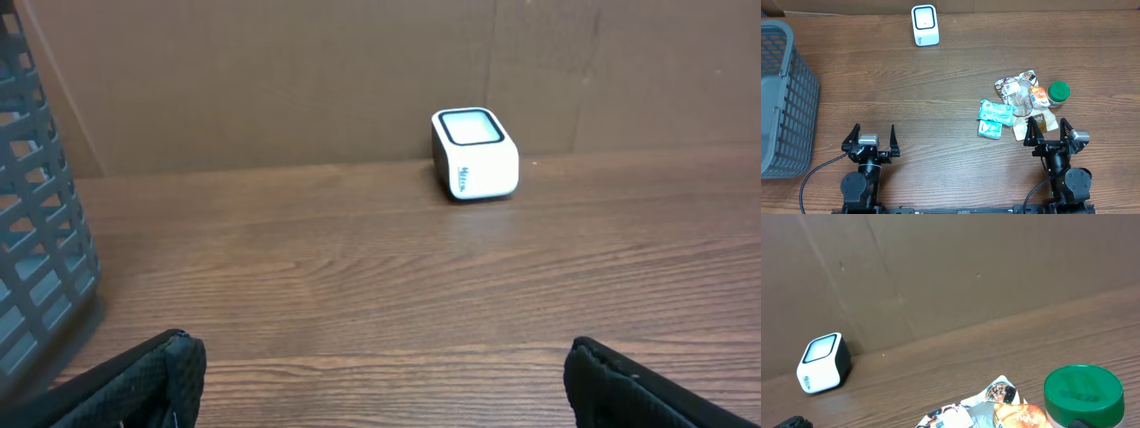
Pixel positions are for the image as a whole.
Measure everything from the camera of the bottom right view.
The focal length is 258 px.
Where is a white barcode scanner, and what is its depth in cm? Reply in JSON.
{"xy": [823, 363], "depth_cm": 54.6}
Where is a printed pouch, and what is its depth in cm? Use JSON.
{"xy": [954, 421], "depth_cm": 31.1}
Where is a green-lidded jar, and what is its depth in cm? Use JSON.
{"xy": [1083, 396], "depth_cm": 22.2}
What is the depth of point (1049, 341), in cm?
46.2
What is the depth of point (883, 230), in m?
0.557
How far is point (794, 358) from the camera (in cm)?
72.4
